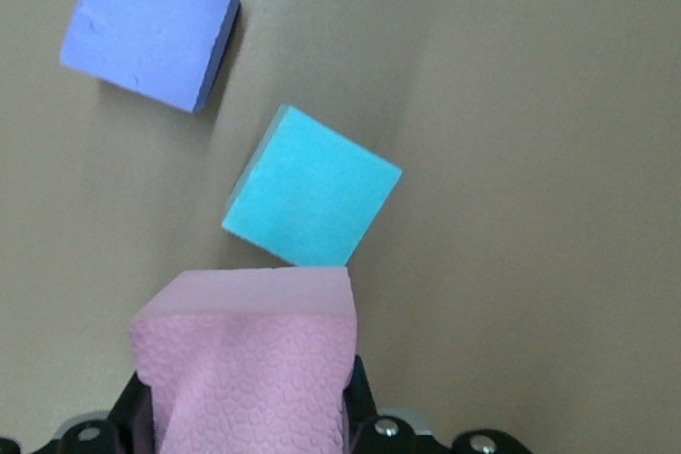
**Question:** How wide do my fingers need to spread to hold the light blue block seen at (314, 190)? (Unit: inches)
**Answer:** 2.4

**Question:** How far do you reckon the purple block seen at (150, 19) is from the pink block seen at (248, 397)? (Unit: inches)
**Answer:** 6.1

